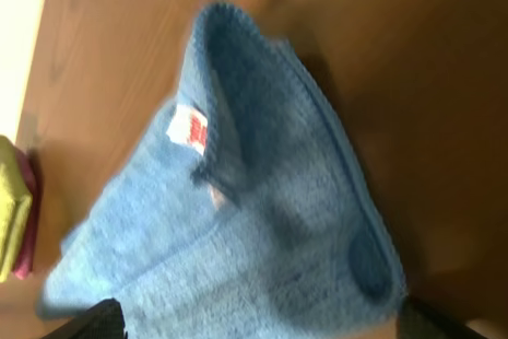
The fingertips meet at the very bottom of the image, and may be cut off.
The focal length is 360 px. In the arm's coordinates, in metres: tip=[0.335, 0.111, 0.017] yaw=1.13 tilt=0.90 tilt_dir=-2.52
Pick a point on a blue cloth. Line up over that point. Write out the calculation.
Blue cloth: pixel (246, 280)
Going straight down, the gripper lands at: (313, 305)
Error right in the picture ≈ -0.029 m
Error up in the picture ≈ 0.002 m
Picture right, in the arm's axes = (cos(yaw), sin(yaw)) = (cos(1.13), sin(1.13)) = (0.427, 0.904)
Picture up, in the arm's axes = (-sin(yaw), cos(yaw)) = (-0.904, 0.427)
Move = error right * picture right + error up * picture up = -0.029 * (0.427, 0.904) + 0.002 * (-0.904, 0.427) = (-0.014, -0.025) m
Target = tip + move = (0.335, 0.111) + (-0.014, -0.025) = (0.321, 0.086) m
Length of the move = sqrt((-0.014)^2 + (-0.025)^2) = 0.029 m
Already lined up (within 0.02 m)? 0.029 >= 0.02, so no
